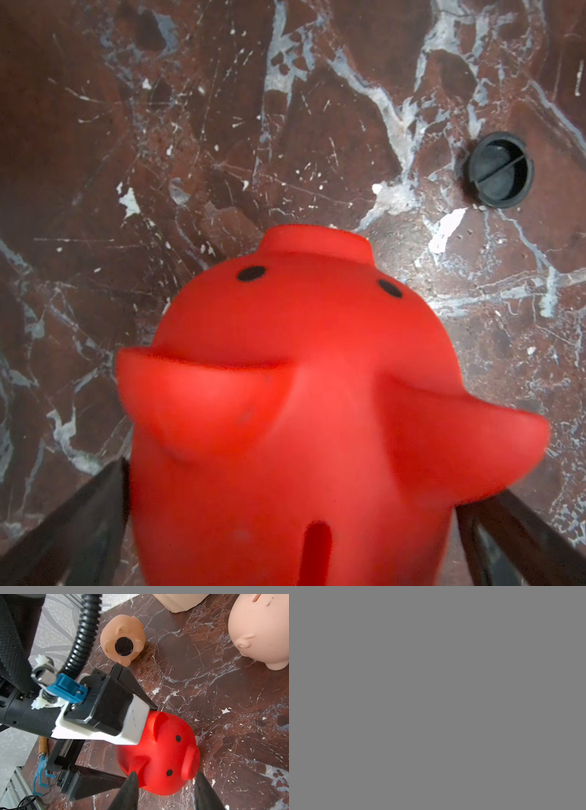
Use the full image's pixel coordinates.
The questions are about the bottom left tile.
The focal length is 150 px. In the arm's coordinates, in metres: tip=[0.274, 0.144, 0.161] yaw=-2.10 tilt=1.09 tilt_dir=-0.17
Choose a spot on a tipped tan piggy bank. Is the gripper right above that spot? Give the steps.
Tipped tan piggy bank: pixel (122, 643)
Where the gripper would land: (230, 782)
Gap right in the image ≈ -0.187 m
Gap up in the image ≈ 0.278 m
Image right, in the arm's axes = (cos(yaw), sin(yaw)) = (cos(-2.10), sin(-2.10)) = (-0.505, -0.863)
Image up, in the arm's axes = (-sin(yaw), cos(yaw)) = (0.863, -0.505)
Move = gap right × image right + gap up × image up = -0.187 × (-0.505, -0.863) + 0.278 × (0.863, -0.505) = (0.334, 0.021) m
Target = tip + move = (0.274, 0.144) + (0.334, 0.021) = (0.608, 0.165) m
Distance to move = √(0.334² + 0.021²) = 0.335 m
Lined up (within 0.02 m)? 0.335 ≥ 0.02, so no
